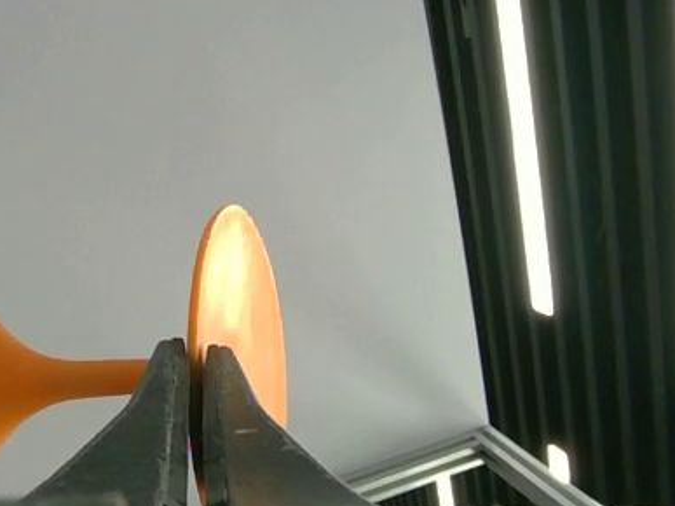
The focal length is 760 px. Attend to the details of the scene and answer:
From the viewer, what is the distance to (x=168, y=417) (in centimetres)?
10.0

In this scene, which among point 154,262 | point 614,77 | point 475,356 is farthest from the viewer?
point 614,77

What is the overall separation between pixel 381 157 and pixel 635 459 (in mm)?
2126

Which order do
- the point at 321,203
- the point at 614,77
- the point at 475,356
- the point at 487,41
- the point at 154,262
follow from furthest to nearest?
the point at 487,41, the point at 614,77, the point at 475,356, the point at 321,203, the point at 154,262

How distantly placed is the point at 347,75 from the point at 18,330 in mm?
438

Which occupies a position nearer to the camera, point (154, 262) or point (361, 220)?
point (154, 262)

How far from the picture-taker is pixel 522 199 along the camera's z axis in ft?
9.177

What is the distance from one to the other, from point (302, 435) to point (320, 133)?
1.138 feet

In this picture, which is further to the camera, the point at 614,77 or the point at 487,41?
the point at 487,41

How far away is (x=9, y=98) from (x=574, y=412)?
8.384 feet

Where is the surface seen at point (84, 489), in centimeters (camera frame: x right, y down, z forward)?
(-2.7, 2.5, 7.5)

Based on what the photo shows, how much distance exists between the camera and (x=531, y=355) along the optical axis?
3016 millimetres

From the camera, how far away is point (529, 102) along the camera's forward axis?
2.650m

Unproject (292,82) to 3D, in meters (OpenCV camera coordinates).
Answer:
(-0.050, -0.178, 0.795)

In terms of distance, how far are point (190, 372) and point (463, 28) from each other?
2889 millimetres

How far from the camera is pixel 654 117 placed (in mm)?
2194

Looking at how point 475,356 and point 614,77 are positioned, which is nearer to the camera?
point 475,356

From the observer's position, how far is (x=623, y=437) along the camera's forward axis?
2.633 metres

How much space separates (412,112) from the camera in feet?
2.808

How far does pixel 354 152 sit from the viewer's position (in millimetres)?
838

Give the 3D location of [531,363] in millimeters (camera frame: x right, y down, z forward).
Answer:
(721, 425, 3030)

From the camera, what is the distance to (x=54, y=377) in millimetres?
152

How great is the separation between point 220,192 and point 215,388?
0.687 m
